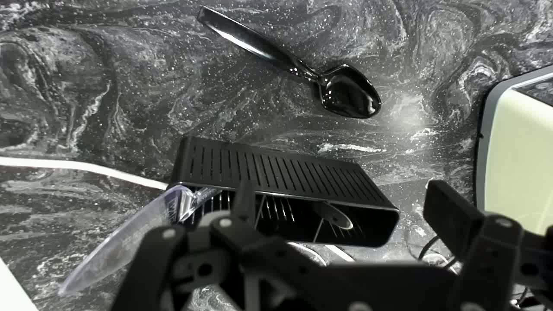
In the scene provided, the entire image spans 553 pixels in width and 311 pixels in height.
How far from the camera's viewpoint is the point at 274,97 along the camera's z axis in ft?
1.256

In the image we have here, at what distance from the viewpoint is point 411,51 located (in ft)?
1.260

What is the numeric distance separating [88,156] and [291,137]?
248 mm

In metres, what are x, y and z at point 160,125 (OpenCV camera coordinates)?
(-0.140, -0.037, 0.376)

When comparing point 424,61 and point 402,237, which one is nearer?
point 424,61

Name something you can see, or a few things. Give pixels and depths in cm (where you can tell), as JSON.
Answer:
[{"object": "clear plastic utensil", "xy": [112, 251]}, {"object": "slotted black holder", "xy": [276, 168], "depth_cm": 36.7}]

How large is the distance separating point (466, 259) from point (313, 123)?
0.327m

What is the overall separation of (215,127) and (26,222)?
27.9 cm

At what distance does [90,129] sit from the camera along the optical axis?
1.200ft

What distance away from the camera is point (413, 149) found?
454 mm

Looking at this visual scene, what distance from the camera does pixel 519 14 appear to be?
382 mm

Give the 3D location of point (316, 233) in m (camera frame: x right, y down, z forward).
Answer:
(0.044, 0.090, 0.372)

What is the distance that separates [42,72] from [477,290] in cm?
40.5

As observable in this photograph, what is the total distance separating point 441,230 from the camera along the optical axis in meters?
0.143

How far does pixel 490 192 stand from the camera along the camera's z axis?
1.562 feet

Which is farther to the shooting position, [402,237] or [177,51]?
[402,237]

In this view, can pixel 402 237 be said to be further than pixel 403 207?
Yes

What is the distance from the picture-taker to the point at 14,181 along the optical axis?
0.382 metres
